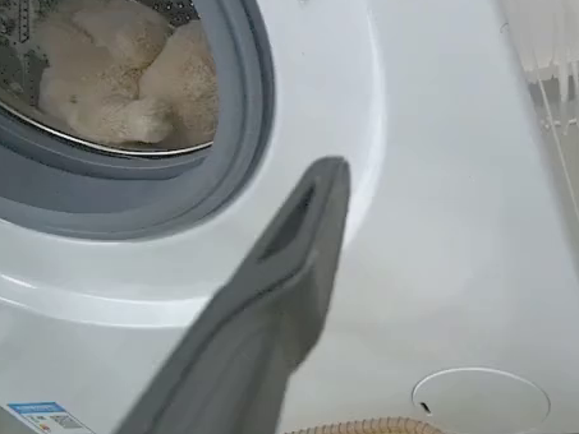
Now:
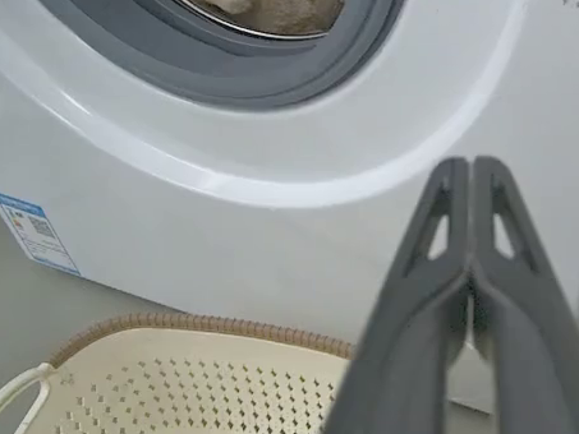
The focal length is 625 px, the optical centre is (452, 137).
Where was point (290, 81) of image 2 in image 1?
[210, 180]
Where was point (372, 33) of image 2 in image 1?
[258, 102]
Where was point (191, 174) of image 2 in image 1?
[167, 312]
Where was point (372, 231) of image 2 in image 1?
[356, 300]
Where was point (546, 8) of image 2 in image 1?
[389, 4]
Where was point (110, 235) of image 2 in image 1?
[128, 403]
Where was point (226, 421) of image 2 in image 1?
out of view
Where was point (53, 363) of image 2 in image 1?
out of view
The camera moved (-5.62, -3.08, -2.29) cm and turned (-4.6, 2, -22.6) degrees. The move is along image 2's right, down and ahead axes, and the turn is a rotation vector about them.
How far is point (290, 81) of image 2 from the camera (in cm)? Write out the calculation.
In image 1: (210, 180)
Lens distortion: small
With the camera's turn undone = (210, 180) rotated by (4.6, -2, 22.6) degrees = (196, 29)
Parallax in x = 196 - 290 = -94 px
Pixels from centre = 196 - 452 = -256 px
Depth = (focal length * move right - pixels from centre * move ahead) / parallax = (625 * (-5.62) - (-256) * (-2.29)) / (-94) = (-3512.5 - 586.24) / (-94) = -4098.74 / (-94) = 43.6 cm
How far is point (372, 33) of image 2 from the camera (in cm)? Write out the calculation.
In image 1: (258, 102)
Lens distortion: small
With the camera's turn undone = (258, 102) rotated by (4.6, -2, 22.6) degrees = (271, -26)
Parallax in x = 271 - 372 = -101 px
Pixels from centre = 271 - 452 = -181 px
Depth = (focal length * move right - pixels from centre * move ahead) / parallax = (625 * (-5.62) - (-181) * (-2.29)) / (-101) = (-3512.5 - 414.49) / (-101) = -3926.99 / (-101) = 38.9 cm
